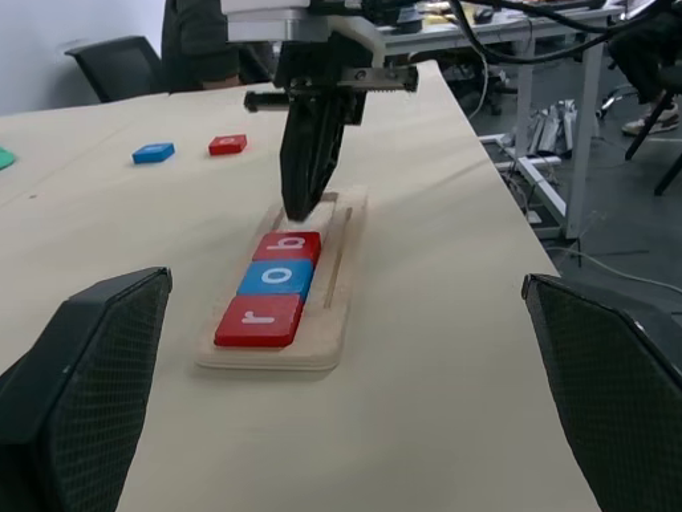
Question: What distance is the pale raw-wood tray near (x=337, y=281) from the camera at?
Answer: roughly 0.238 meters

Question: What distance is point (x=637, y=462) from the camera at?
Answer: roughly 0.071 meters

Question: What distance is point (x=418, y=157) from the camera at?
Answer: roughly 0.399 meters

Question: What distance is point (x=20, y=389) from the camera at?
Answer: roughly 0.059 meters

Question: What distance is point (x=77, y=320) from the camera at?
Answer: roughly 0.069 meters

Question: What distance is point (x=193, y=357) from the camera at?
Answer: roughly 0.208 meters

